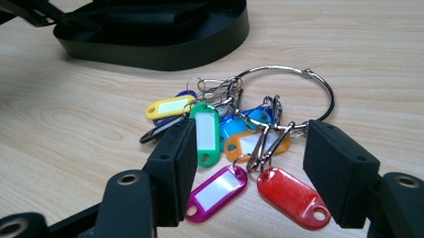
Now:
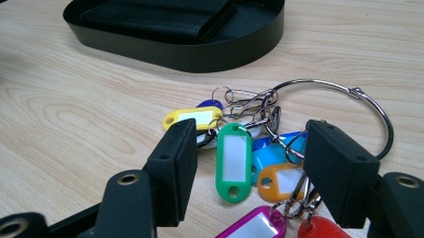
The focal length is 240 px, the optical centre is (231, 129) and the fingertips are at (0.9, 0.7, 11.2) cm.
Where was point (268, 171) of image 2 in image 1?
[233, 139]
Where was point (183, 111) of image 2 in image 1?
[163, 101]
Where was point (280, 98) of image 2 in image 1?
[244, 83]
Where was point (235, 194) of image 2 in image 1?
[207, 160]
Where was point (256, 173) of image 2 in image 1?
[223, 142]
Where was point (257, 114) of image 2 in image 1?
[224, 97]
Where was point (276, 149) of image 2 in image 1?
[238, 121]
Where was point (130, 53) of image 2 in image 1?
[115, 60]
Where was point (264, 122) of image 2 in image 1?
[228, 101]
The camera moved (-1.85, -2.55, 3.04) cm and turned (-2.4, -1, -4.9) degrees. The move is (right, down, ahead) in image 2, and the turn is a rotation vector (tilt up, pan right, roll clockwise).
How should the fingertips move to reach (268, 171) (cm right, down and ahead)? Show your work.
In image 1: (233, 139)
Lens distortion: small
With the camera's turn undone = (233, 139) rotated by (2.4, 1, 4.9) degrees = (237, 129)
Shift in y = 129 - 171 = -42 px
Pixels from centre = 129 - 129 = 0 px
Depth = (focal length × move down - pixels from centre × move ahead) / shift = (240 × (-2.55) - 0 × 3.04) / (-42) = (-612 - 0) / (-42) = -612 / (-42) = 14.6 cm
Right of the camera = (x - centre x) × depth / focal length = (268 - 231) × 14.6 / 240 = 2.3 cm
Down from the camera = (y - centre y) × depth / focal length = (171 - 129) × 14.6 / 240 = 2.6 cm
Offset = (right, down, depth) - fingertips = (2.3, 2.6, 14.6) - (0.9, 0.7, 11.2) = (1.4, 1.9, 3.4) cm
Between the fingers? no
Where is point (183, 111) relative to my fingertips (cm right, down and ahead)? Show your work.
In image 1: (163, 101)
Lens distortion: small
With the camera's turn undone = (163, 101) rotated by (2.4, 1, 4.9) degrees = (170, 85)
Shift in y = 85 - 111 = -26 px
Pixels from centre = 85 - 129 = -44 px
Depth = (focal length × move down - pixels from centre × move ahead) / shift = (240 × (-2.55) - (-44) × 3.04) / (-26) = (-612 - (-133.76)) / (-26) = -478.24 / (-26) = 18.4 cm
Right of the camera = (x - centre x) × depth / focal length = (183 - 231) × 18.4 / 240 = -3.7 cm
Down from the camera = (y - centre y) × depth / focal length = (111 - 129) × 18.4 / 240 = -1.4 cm
Offset = (right, down, depth) - fingertips = (-3.7, -1.4, 18.4) - (0.9, 0.7, 11.2) = (-4.6, -2.1, 7.2) cm
Between the fingers? no
